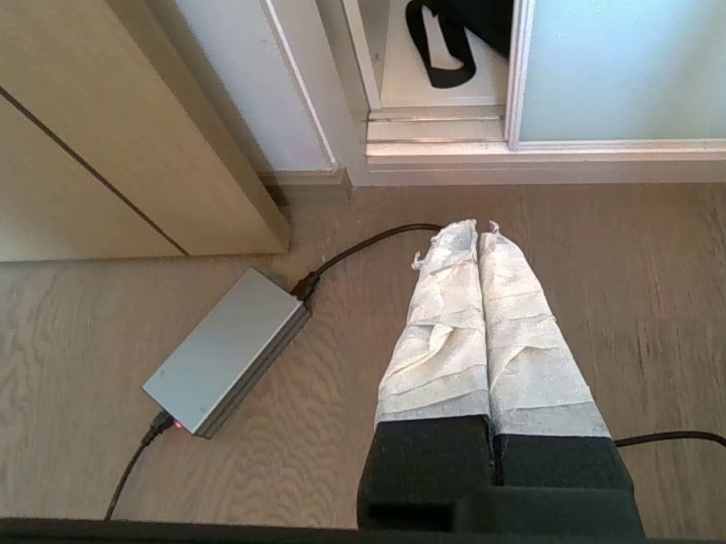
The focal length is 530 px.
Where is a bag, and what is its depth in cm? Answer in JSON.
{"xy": [470, 2], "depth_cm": 81.7}
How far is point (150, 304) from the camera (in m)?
0.826
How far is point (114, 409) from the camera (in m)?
0.758
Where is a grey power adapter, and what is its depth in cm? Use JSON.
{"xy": [201, 384], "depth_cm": 70.0}
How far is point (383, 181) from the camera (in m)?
0.862
